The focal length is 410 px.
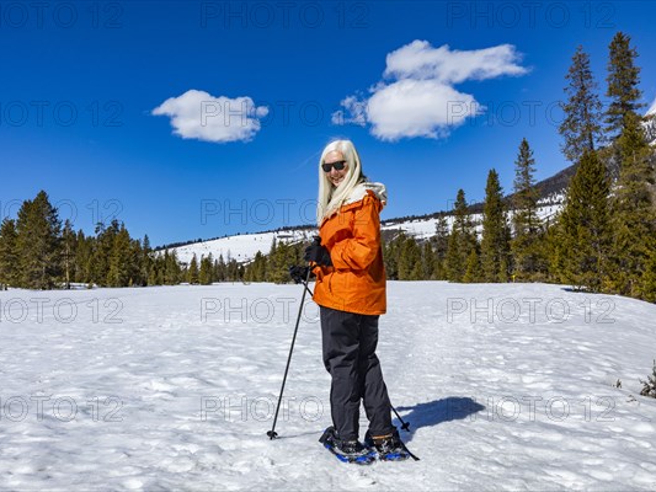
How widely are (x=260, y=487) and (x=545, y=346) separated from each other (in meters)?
7.37

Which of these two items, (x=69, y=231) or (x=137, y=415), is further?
(x=69, y=231)

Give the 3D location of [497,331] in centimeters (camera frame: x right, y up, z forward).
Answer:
(428, -216, 1048)

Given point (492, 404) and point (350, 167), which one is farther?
point (492, 404)

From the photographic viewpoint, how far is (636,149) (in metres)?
26.7

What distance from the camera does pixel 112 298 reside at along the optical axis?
75.3ft

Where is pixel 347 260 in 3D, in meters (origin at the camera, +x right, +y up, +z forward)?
(0.16, -0.12, 3.37)

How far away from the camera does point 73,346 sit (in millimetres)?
8220

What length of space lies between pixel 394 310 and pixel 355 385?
1266 cm

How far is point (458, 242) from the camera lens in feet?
185

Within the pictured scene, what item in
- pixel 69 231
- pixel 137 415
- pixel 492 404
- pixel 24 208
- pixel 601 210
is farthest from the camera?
pixel 69 231

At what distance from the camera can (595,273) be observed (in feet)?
82.3

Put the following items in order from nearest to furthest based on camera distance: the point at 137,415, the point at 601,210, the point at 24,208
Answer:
the point at 137,415 → the point at 601,210 → the point at 24,208

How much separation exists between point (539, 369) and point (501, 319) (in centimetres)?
581

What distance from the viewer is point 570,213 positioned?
26.1 m

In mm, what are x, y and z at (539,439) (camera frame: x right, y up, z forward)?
(2111, -1935, 4149)

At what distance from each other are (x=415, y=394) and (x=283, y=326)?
649cm

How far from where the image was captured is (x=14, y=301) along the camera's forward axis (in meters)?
18.8

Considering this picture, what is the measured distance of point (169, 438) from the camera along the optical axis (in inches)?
150

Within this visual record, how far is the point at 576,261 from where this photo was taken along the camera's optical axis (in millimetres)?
25681

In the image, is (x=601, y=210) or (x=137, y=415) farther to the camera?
(x=601, y=210)

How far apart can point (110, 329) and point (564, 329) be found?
1149 cm

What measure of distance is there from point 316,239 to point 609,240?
27.5m
